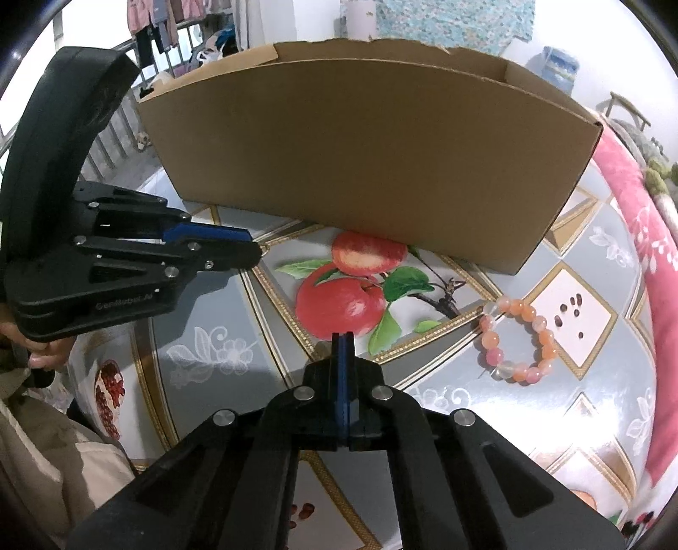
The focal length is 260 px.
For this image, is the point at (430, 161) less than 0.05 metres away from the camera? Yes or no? no
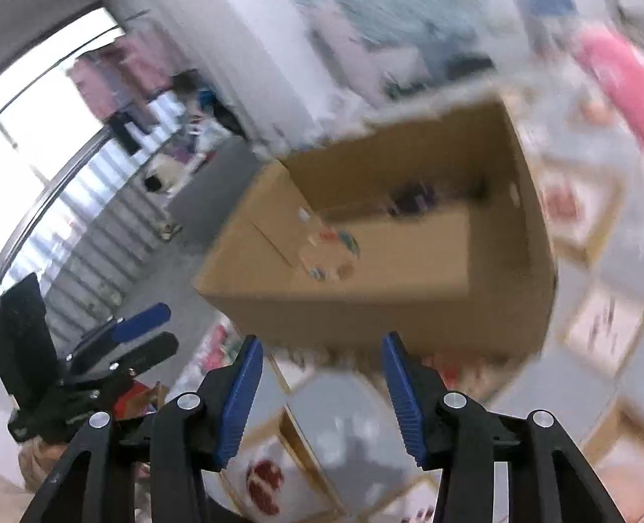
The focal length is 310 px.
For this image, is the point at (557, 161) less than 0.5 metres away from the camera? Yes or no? yes
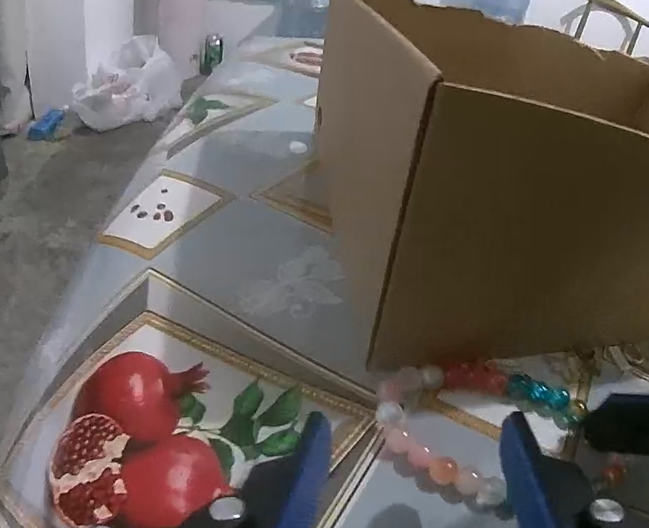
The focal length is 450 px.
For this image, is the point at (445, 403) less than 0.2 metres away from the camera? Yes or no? yes
